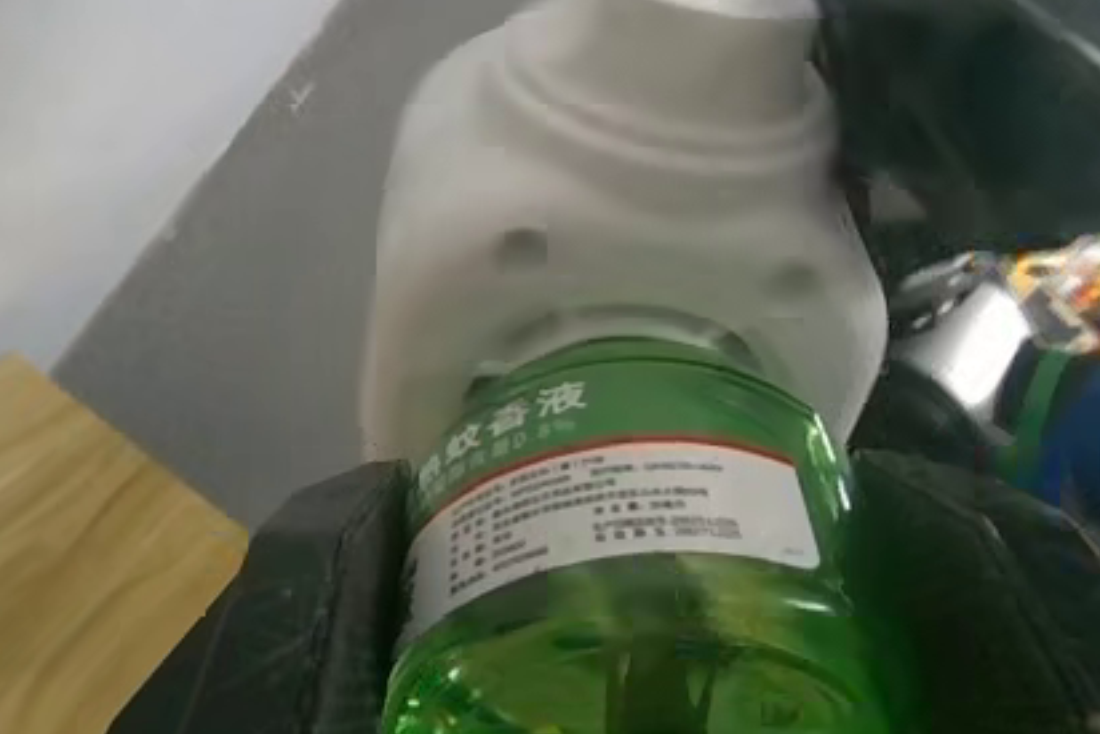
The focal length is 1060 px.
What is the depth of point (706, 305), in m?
0.101
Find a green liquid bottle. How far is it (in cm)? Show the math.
Position in the image: (628, 615)
Edge pixels: (405, 616), (851, 594)
Apparent size = sqrt((851 - 405)^2 + (616 - 594)^2) = 447 px
True size ≈ 3.3 cm
Depth = focal length * true size / apparent size = 1060 * 3.3 / 447 = 7.8 cm
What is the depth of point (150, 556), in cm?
46.9
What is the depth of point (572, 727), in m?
0.081
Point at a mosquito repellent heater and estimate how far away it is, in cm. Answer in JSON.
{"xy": [612, 164], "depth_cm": 9.5}
